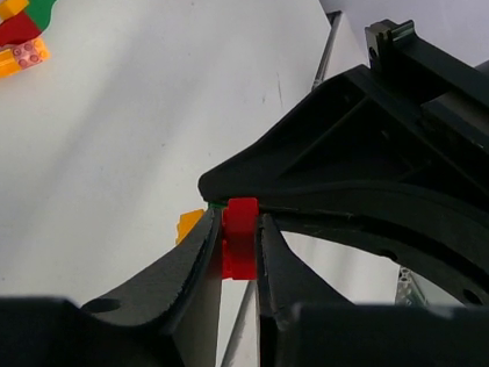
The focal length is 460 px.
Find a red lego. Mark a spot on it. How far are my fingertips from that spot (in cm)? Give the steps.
Where the fingertips would meet: at (239, 220), depth: about 14.9 cm
Red lego: at (242, 213), depth: about 15.0 cm
Forward = object depth - fingertip depth = 15.0 - 14.9 = 0.1 cm
Right of the fingertips: about 0.1 cm
Down from the fingertips: about -0.2 cm
Straight-line distance = sqrt(forward^2 + right^2 + down^2) = sqrt(0.1^2 + 0.1^2 + (-0.2)^2) = 0.2 cm
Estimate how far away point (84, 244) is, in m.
0.355
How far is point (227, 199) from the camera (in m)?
0.184
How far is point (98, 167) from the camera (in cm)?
37.1
